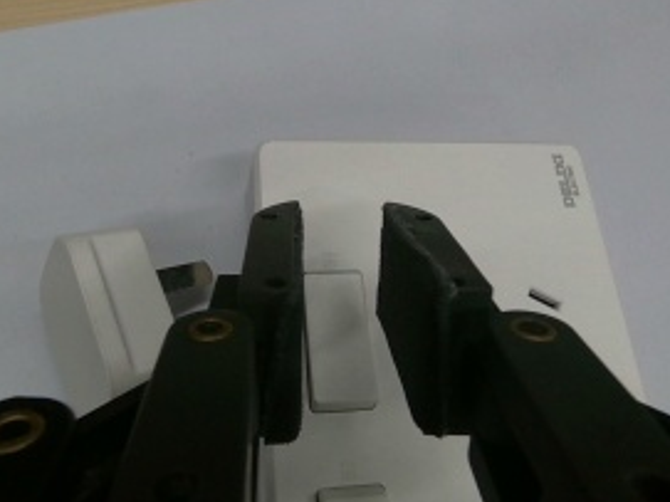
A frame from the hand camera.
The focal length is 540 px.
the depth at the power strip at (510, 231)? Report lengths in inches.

5.2 inches.

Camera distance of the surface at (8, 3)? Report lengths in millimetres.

178 millimetres.

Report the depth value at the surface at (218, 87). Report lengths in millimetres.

159 millimetres.

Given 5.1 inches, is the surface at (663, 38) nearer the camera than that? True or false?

False.

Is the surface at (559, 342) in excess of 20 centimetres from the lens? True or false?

False.

